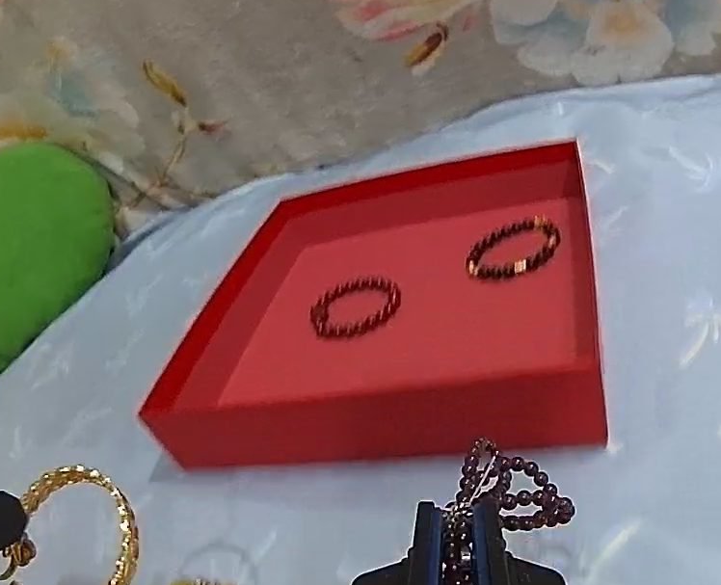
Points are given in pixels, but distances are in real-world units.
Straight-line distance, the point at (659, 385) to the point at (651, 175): 0.204 metres.
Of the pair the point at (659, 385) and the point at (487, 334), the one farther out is the point at (487, 334).
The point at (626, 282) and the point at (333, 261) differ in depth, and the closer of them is the point at (626, 282).
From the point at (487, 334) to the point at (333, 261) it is 0.172 metres.
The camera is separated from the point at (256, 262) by 0.445 metres.
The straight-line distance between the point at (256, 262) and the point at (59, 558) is 0.251 metres.
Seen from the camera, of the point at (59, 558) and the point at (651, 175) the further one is the point at (651, 175).
